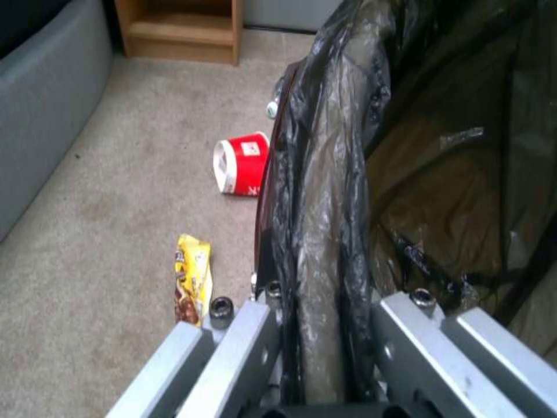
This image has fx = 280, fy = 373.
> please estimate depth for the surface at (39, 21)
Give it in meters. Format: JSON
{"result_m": 0.632}
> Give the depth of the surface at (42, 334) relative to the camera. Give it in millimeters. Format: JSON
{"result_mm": 443}
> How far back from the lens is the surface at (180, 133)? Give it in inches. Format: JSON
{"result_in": 31.0}
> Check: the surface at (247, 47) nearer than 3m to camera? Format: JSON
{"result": true}
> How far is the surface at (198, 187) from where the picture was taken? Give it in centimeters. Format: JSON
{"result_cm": 67.0}
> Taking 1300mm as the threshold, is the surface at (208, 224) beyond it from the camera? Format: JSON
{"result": false}
